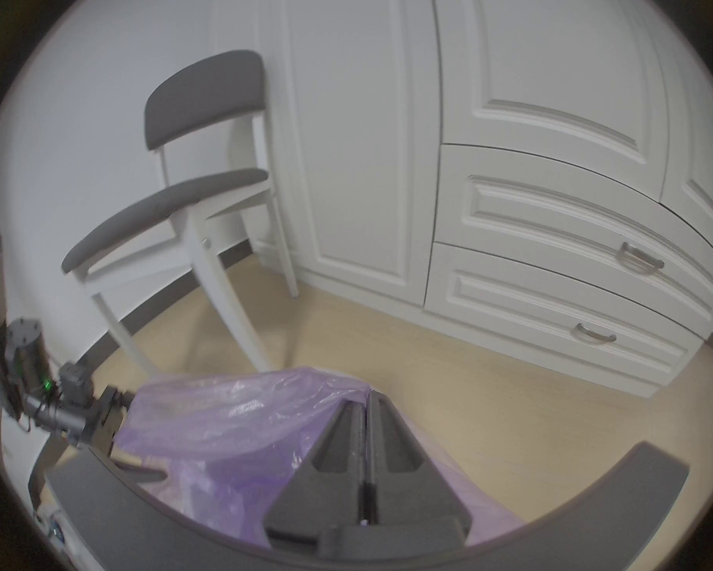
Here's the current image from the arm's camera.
Q: closest to cam between pixel (461, 445) and pixel (321, 321)?
A: pixel (461, 445)
Q: Say the depth of pixel (329, 257).
A: 23.8 inches
Q: Work out how far pixel (486, 137) is from the camera's viewpoint.
A: 9.2 inches
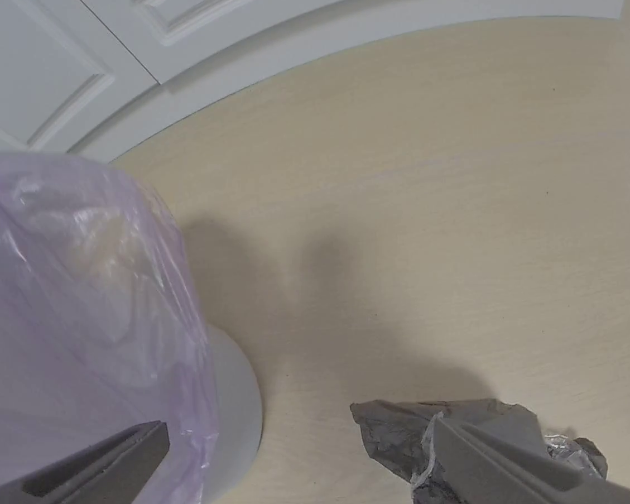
Q: closest to cam between pixel (110, 156) and pixel (330, 69)?
A: pixel (330, 69)
Q: Say the depth of pixel (526, 369).
A: 7.1 inches
Q: Work out how far pixel (270, 226) is from the camera's viewpoint.
A: 12.2 inches
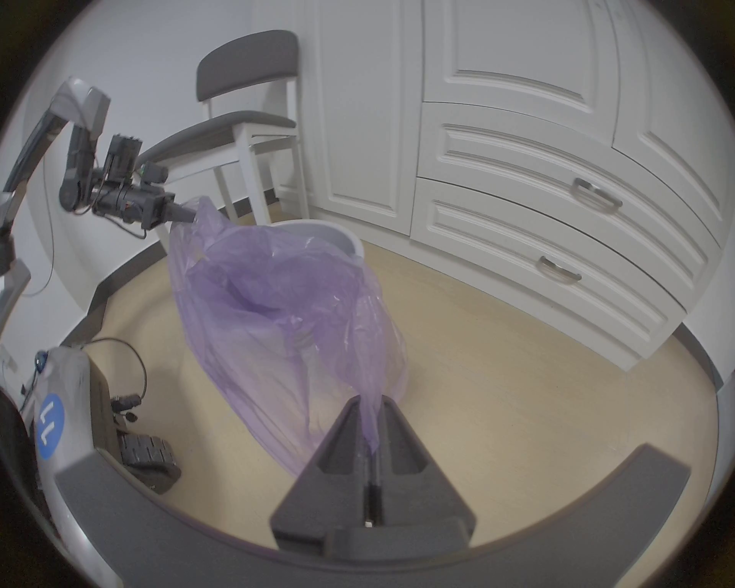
Q: closest to cam between pixel (309, 153) and pixel (456, 142)?
A: pixel (456, 142)
Q: Say the depth of pixel (530, 349).
A: 15.0 inches
Q: Work out how far pixel (414, 260) is from the camera's viewpoint.
A: 25.1 inches
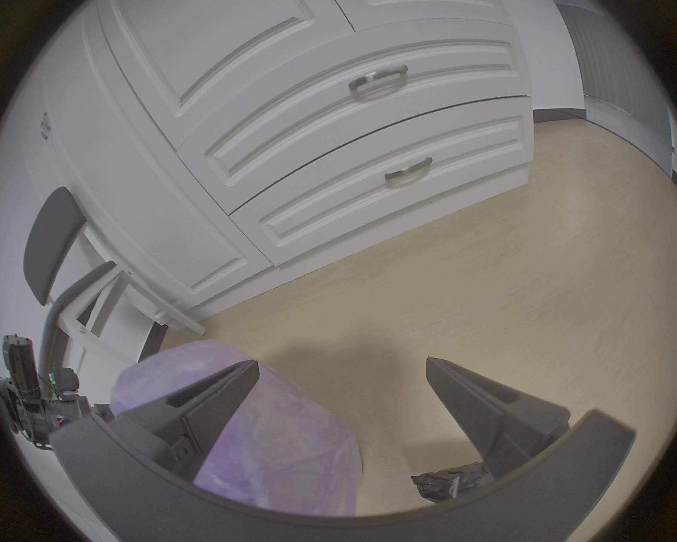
Q: closest to cam between pixel (409, 374) and pixel (205, 224)?
A: pixel (409, 374)
Q: Say the depth of pixel (357, 215).
A: 16.0 inches
Q: Work out how far pixel (194, 214) is from the camera's viewpoint.
A: 14.0 inches
